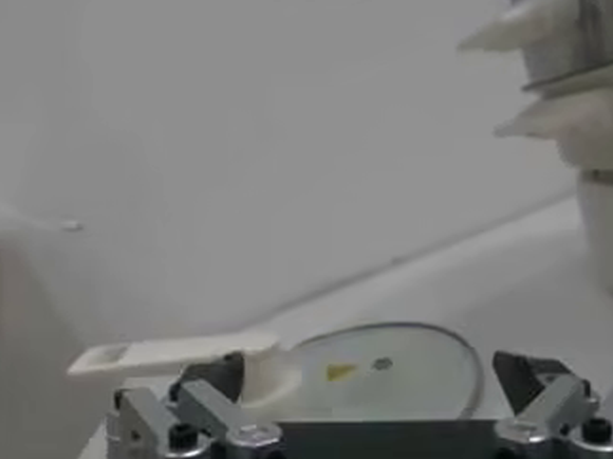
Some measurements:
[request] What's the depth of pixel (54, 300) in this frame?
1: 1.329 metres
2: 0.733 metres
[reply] 2
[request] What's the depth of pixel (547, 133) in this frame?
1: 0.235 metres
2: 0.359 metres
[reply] 2
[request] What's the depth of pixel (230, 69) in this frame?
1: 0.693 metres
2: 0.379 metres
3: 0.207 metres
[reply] 1
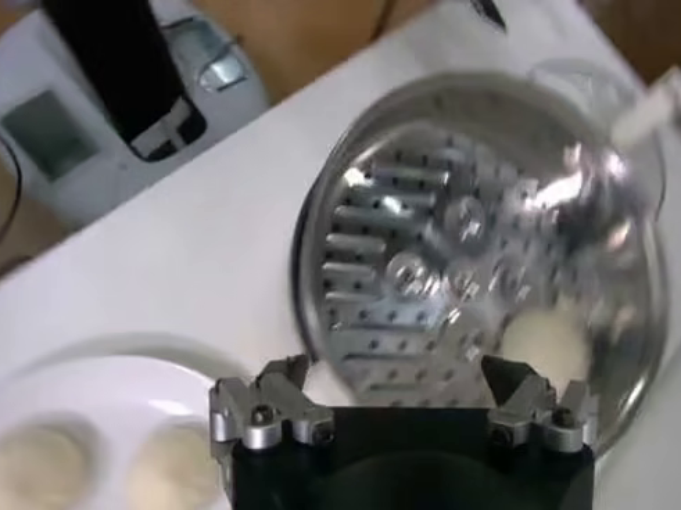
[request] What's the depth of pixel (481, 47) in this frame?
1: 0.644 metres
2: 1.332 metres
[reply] 1
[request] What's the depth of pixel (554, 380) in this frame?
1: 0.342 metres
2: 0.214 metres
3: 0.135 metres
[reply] 1
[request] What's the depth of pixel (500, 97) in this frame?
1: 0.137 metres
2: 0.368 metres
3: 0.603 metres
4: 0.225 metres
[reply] 2
